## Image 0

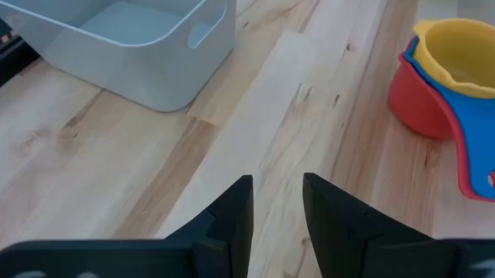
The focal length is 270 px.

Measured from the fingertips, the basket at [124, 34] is 288 mm away.
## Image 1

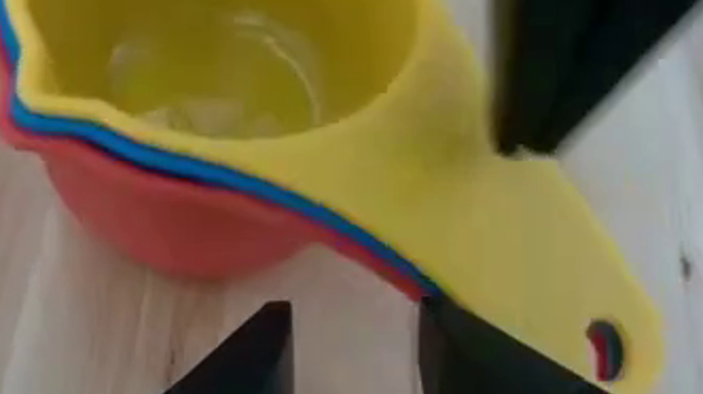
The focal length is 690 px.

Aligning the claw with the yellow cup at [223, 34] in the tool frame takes 26 mm to the left and 40 mm up.
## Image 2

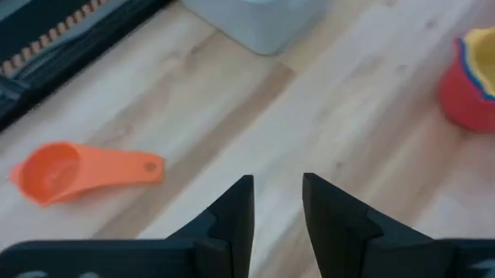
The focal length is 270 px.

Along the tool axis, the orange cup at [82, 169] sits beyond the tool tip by 138 mm.
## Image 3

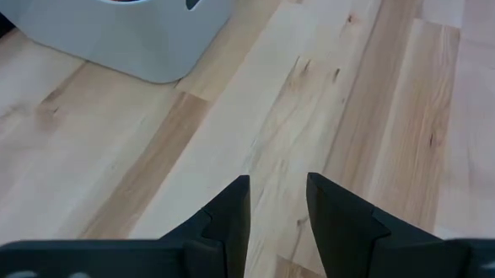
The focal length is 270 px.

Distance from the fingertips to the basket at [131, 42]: 145 mm.
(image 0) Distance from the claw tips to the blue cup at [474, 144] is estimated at 146 mm.
